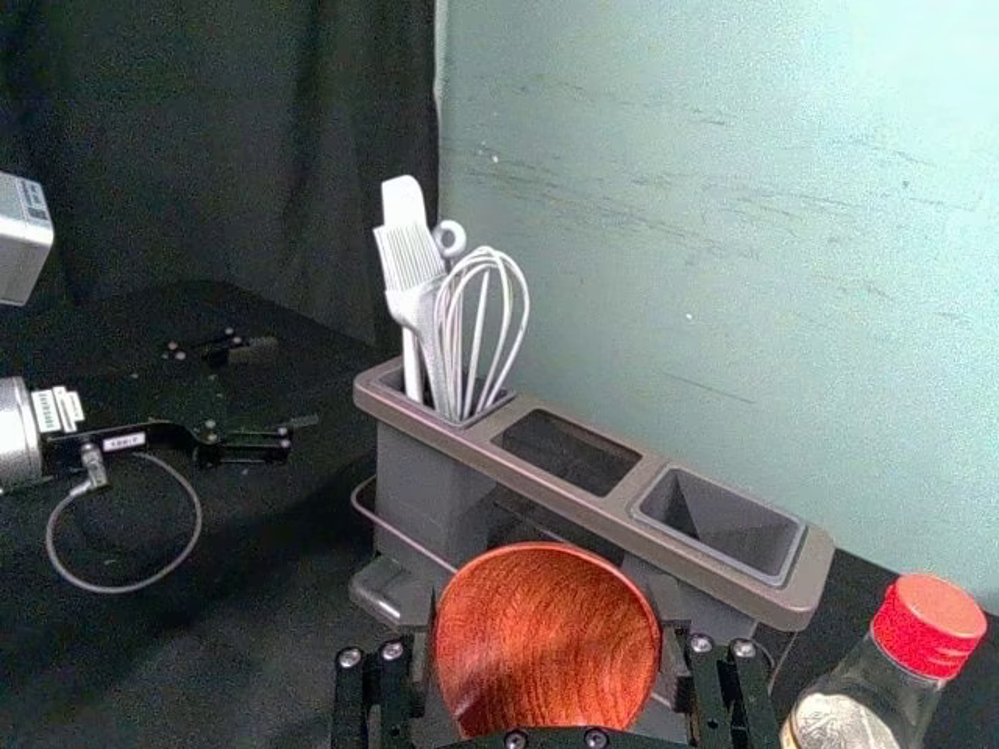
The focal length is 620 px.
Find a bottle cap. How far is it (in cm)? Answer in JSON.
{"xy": [927, 624], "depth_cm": 21.1}
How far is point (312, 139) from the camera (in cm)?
82.5
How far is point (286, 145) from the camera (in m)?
0.804
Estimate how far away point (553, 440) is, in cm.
30.6
